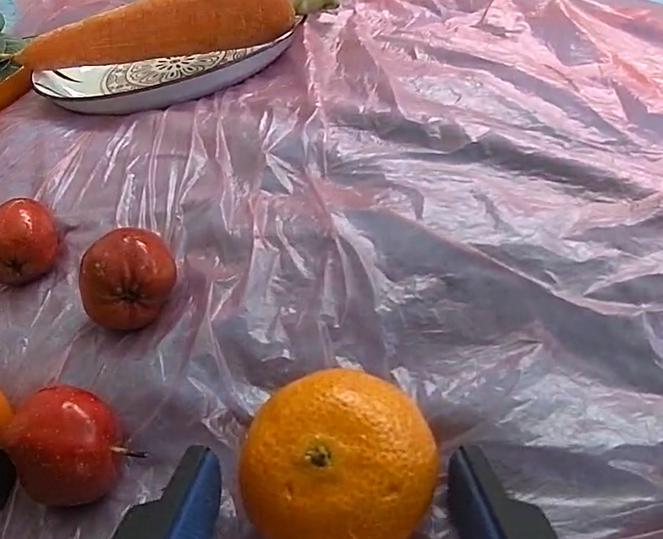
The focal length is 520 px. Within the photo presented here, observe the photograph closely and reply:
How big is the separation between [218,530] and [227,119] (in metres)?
0.18

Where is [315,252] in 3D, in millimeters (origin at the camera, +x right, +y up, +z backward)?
(-5, 5, -160)

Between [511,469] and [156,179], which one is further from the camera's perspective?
[156,179]

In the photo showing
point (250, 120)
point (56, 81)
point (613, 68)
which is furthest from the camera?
point (56, 81)

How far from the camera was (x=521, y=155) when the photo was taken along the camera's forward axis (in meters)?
0.18

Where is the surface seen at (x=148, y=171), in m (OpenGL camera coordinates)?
(-0.077, 0.043, -0.210)

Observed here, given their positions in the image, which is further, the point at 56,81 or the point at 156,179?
the point at 56,81

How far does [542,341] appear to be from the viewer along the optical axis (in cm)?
13.4

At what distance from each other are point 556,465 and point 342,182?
4.60 inches

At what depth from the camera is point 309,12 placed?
0.987 ft

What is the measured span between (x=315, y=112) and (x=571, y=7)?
0.23 meters

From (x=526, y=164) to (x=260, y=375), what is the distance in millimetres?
122

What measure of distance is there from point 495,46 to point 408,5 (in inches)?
3.38

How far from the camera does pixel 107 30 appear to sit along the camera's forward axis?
0.915 feet

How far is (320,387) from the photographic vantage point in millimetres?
108

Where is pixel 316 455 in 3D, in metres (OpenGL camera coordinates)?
(-0.003, -0.036, -0.097)

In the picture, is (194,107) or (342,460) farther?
(194,107)

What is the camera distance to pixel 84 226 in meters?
0.19

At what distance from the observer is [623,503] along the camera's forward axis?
105 mm

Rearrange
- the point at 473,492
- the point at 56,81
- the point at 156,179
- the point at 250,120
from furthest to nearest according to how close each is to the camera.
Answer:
1. the point at 56,81
2. the point at 250,120
3. the point at 156,179
4. the point at 473,492

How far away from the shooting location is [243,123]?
0.23 meters

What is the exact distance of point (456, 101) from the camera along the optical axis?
0.718 feet

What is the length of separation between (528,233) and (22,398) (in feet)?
0.55
